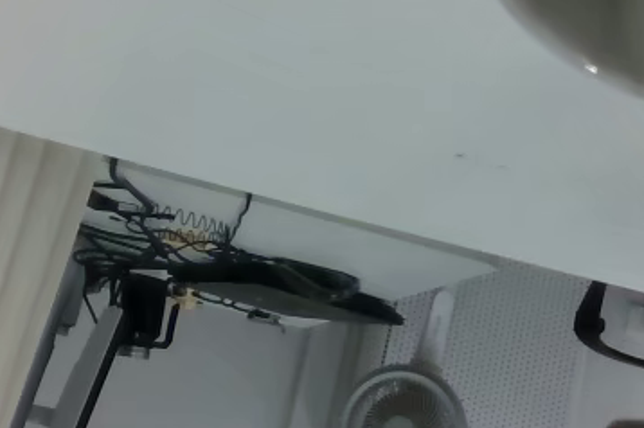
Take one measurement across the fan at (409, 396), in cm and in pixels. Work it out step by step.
Actual span ≈ 11.3 cm
Edge pixels: (346, 403), (454, 392)
Span in pixels = sqrt((454 - 346)^2 + (403 - 392)^2) = 109 px
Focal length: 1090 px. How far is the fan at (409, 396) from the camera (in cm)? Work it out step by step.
Depth = focal length * actual span / span in pixels = 1090 * 11.3 / 109 = 113.0 cm
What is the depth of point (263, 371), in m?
1.339
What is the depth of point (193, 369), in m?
1.327
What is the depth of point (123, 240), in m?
0.979
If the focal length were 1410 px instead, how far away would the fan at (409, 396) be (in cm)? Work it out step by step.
Depth = focal length * actual span / span in pixels = 1410 * 11.3 / 109 = 146.2 cm
